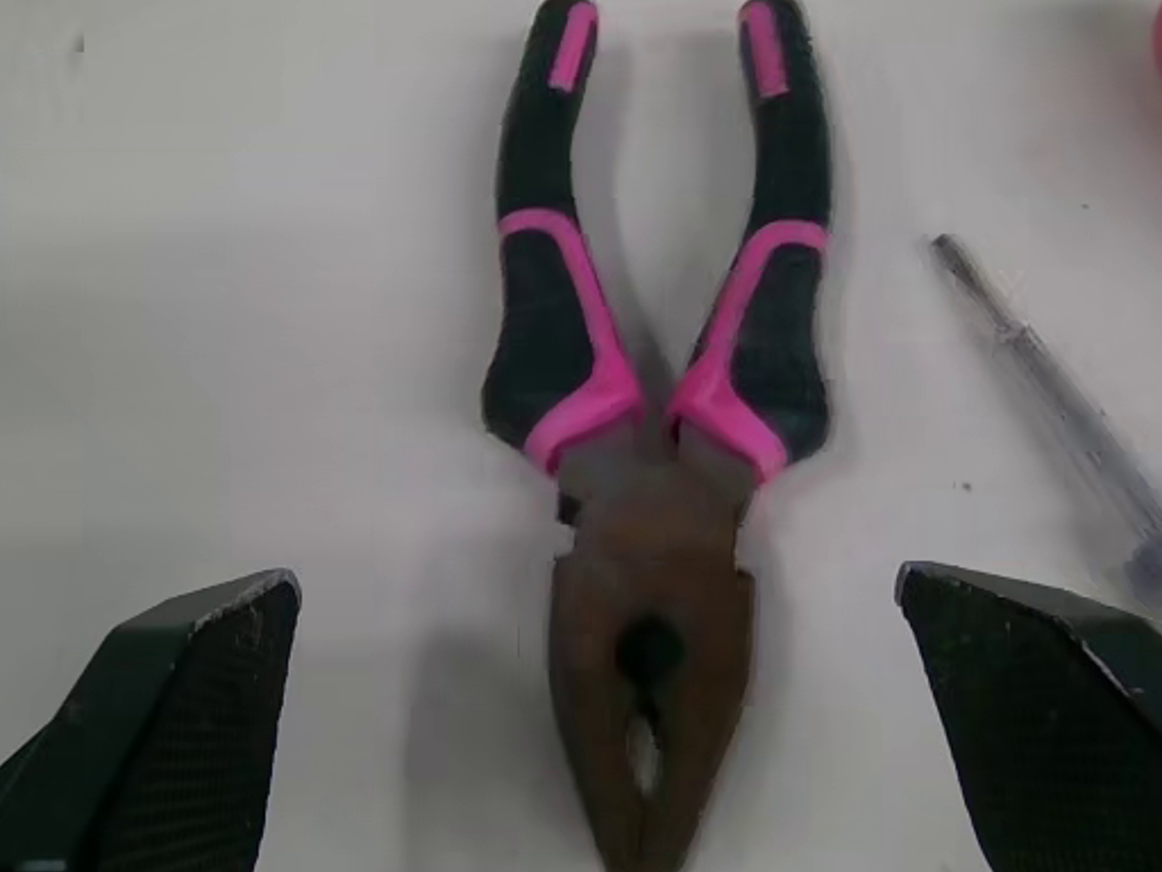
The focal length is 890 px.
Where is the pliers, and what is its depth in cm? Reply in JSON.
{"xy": [652, 591], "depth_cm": 11.4}
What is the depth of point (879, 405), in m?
0.141
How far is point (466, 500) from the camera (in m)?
0.135
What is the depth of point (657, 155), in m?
0.164
